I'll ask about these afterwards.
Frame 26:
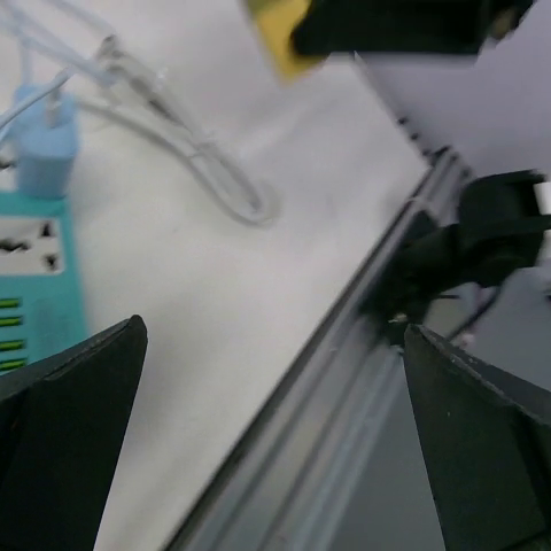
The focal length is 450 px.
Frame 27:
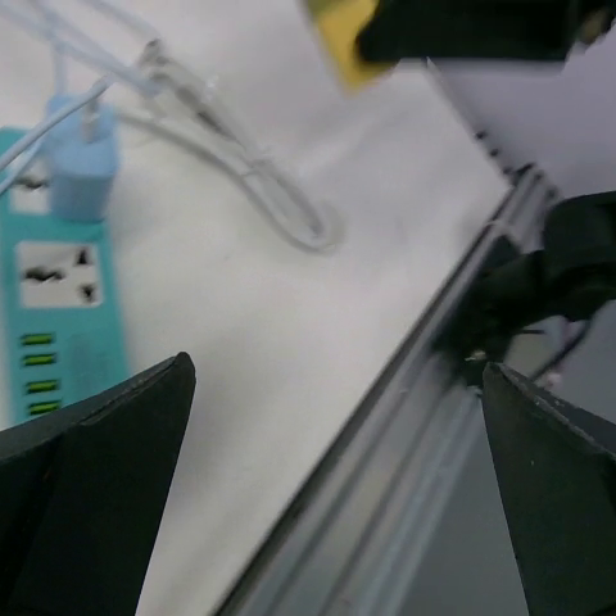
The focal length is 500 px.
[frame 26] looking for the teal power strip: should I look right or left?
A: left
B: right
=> A: left
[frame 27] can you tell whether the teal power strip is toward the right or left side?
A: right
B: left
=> B: left
